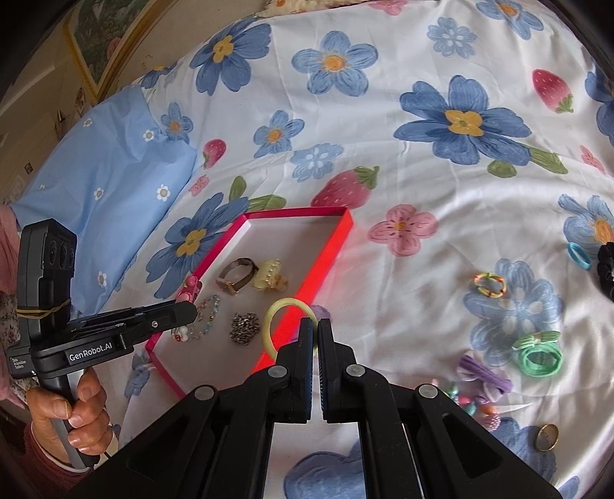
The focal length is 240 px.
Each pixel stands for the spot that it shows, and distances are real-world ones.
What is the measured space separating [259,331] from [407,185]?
26.3 cm

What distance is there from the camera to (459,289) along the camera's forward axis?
182 millimetres

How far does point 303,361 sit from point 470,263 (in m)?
0.193

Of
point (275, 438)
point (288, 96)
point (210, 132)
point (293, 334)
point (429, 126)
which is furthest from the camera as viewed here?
point (210, 132)

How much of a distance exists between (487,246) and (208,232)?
459 millimetres

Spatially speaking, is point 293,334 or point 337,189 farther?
point 337,189

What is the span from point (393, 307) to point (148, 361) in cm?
33.9

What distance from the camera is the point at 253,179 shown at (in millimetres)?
488

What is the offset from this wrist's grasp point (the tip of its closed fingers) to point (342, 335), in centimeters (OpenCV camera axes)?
(2.6, 2.8, 7.3)

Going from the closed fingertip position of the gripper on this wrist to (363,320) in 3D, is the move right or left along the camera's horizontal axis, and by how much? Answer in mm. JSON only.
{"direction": "right", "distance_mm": 45}

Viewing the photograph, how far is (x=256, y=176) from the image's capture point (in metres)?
0.487

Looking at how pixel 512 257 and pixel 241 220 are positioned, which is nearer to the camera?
pixel 512 257

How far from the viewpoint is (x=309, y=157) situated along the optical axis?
1.432 feet

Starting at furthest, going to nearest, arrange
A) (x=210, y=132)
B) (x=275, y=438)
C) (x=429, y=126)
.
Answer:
(x=210, y=132)
(x=429, y=126)
(x=275, y=438)

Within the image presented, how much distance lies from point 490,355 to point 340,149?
40.7 cm

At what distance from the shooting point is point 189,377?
23.4 centimetres

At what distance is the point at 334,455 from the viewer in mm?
127

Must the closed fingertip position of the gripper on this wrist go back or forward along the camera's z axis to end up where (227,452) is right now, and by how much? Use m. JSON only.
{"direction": "back", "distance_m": 0.088}

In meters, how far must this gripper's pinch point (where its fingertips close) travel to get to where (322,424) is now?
0.090

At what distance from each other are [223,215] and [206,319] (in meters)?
0.239

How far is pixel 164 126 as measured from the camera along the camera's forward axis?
0.611 meters

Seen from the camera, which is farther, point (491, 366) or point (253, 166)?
point (253, 166)

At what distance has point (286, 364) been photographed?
8.7cm

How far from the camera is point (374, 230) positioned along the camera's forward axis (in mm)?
275

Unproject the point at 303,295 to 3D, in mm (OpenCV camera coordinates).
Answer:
(-7, 32, 226)

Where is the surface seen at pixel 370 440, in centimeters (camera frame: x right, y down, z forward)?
(1.5, 4.5, 4.7)

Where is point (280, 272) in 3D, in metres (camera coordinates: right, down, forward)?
(-0.038, 0.012, 0.295)
